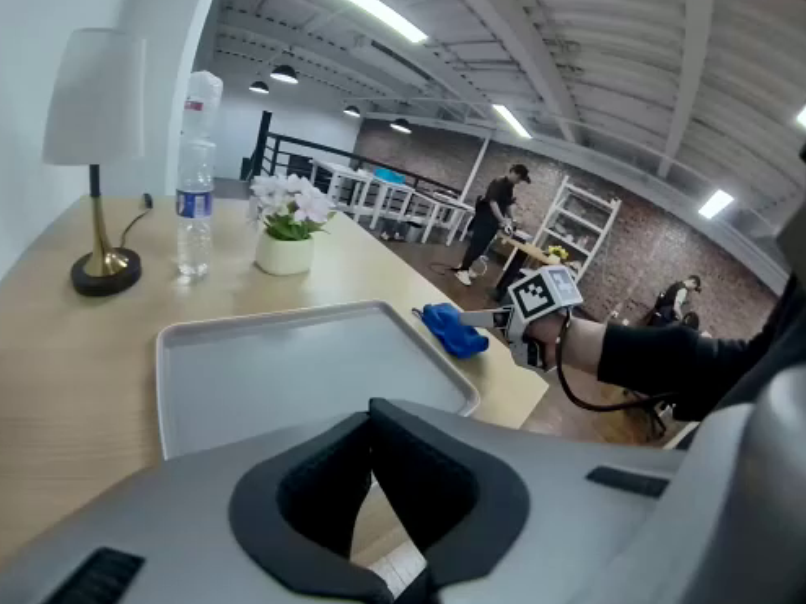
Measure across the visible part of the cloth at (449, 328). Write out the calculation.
Real size ≈ 14.2 cm
Endpoints: (426, 304), (475, 354)
Size in the image = √((475 − 426)² + (354 − 304)²) = 70 px
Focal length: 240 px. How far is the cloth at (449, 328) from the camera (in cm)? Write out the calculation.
Depth = focal length × real size ÷ size in the image = 240 × 14.2 ÷ 70 = 48.7 cm
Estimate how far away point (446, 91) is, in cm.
405.9
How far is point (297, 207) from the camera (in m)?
0.434
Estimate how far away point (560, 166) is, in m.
3.698
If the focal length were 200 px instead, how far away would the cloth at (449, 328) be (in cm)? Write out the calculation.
Depth = focal length × real size ÷ size in the image = 200 × 14.2 ÷ 70 = 40.6 cm
